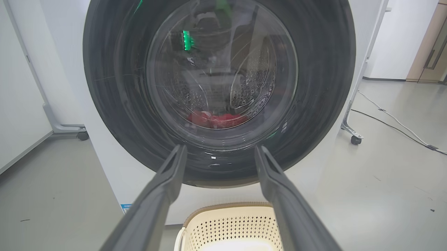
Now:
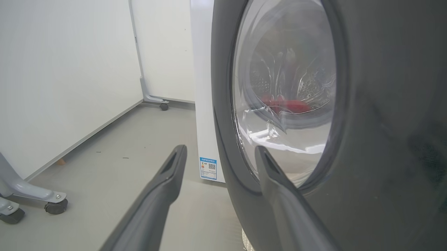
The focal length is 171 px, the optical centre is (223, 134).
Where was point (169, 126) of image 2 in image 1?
[90, 161]
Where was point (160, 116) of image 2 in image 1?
[77, 149]
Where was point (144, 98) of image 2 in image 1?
[54, 129]
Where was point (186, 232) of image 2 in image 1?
out of view
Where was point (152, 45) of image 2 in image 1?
[52, 64]
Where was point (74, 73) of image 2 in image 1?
out of view
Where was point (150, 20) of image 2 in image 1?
[43, 33]
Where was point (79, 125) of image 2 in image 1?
out of view
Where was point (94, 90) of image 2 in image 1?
out of view
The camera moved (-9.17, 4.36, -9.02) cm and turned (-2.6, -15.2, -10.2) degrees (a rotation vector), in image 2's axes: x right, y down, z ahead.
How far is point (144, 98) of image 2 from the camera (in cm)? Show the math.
In image 1: (54, 129)
Lens distortion: too large to triangulate
Estimated depth ≈ 126.2 cm
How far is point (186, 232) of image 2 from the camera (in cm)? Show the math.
In image 1: out of view, so can't triangulate
Estimated depth ≈ 51.7 cm
